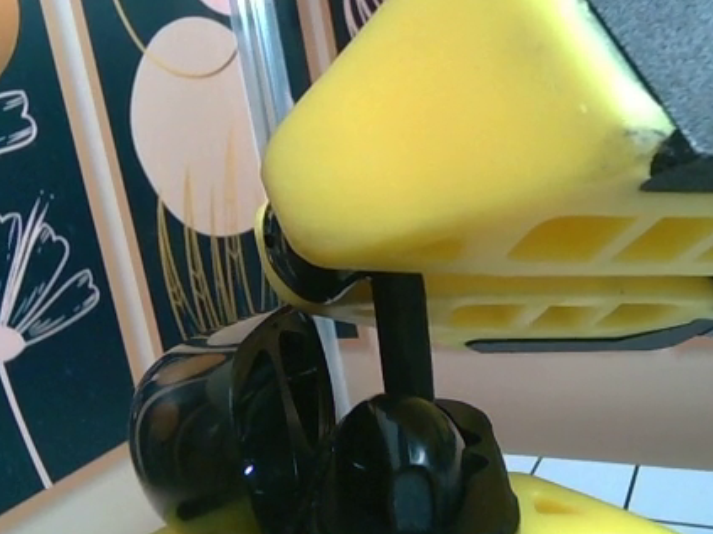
How far is the point at <81, 86> to the black charging case at <236, 437>?
A: 41.9 centimeters
B: 162.8 centimeters
C: 65.9 centimeters
D: 103.6 centimeters
Answer: C
depth of the black charging case at <236, 437>
A: 6.2 centimeters
B: 52.0 centimeters
C: 25.6 centimeters
D: 12.6 centimeters
Answer: A
Which is closer to the camera if you compare the point at <118, 459> and the point at <504, 137>?
A: the point at <504, 137>
B: the point at <118, 459>
Answer: A
I want to know how far the point at <81, 86> is from the camera.
A: 64.5 centimeters
B: 160.8 centimeters
C: 101.8 centimeters
Answer: A
Which has more distance from the camera: the point at <250, 192> or the point at <457, 128>?
A: the point at <457, 128>
B: the point at <250, 192>
Answer: B
How far from the camera would you say the point at <110, 36> is?
A: 37.9 centimeters
B: 67.3 centimeters
Answer: B
